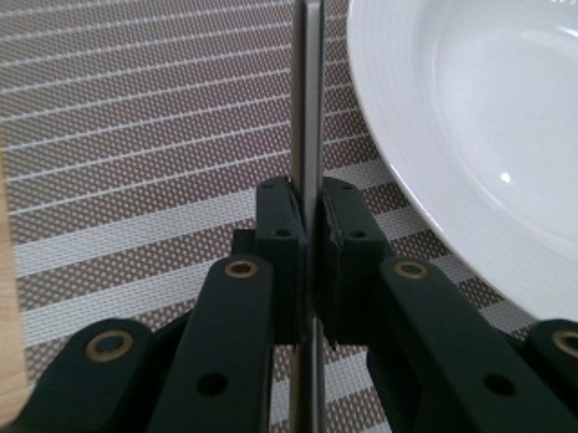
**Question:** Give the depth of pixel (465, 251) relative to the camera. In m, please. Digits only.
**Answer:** 0.114

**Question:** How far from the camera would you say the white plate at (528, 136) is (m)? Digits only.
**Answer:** 0.170

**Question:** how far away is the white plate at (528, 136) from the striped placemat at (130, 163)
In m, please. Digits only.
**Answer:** 0.164

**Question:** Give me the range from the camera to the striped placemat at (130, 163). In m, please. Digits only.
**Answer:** 0.145

